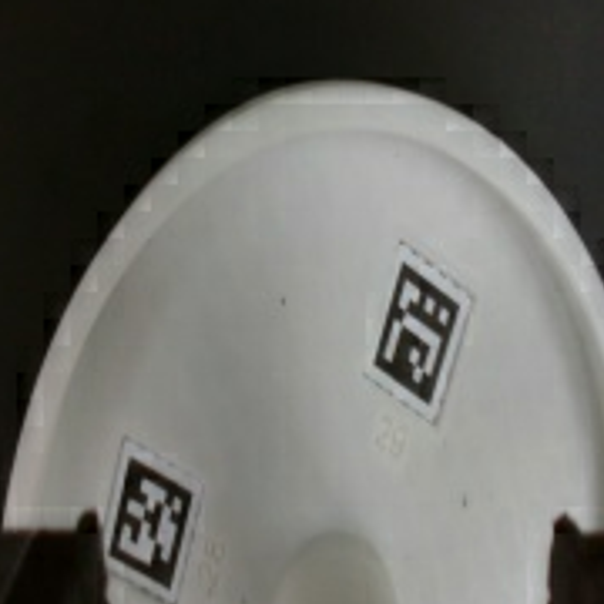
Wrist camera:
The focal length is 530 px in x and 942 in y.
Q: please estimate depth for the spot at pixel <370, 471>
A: ~0.169 m
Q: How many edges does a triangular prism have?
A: Nine edges.
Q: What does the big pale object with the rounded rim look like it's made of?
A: Probably plastic.
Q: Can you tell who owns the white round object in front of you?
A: No, the photo can't show that.
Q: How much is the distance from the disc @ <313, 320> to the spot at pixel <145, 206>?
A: ~0.052 m
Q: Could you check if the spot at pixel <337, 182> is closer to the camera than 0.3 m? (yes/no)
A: yes
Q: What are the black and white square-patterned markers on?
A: The white rounded object.
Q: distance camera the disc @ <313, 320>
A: ~0.160 m
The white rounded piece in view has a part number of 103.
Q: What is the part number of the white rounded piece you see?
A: Its part number is 103.
